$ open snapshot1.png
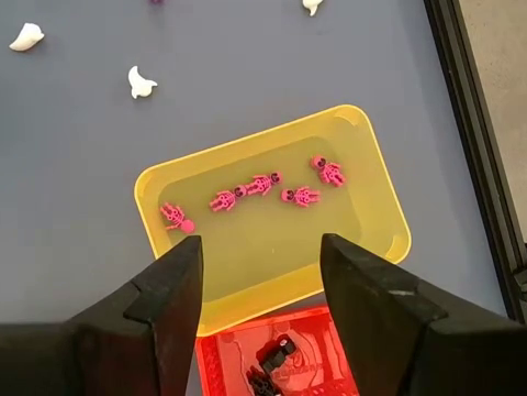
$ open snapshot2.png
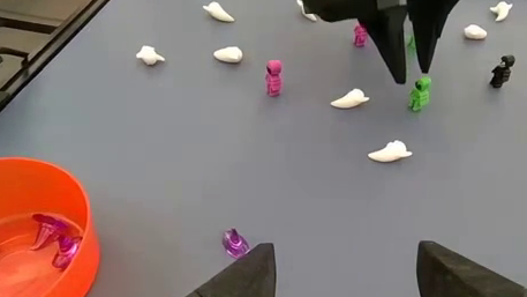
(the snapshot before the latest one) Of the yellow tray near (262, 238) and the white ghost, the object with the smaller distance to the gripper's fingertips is the yellow tray.
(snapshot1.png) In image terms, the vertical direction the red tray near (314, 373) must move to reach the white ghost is up.
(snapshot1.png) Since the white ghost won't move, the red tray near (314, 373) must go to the left in the image to meet it.
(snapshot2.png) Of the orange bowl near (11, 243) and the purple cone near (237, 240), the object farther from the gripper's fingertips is the orange bowl.
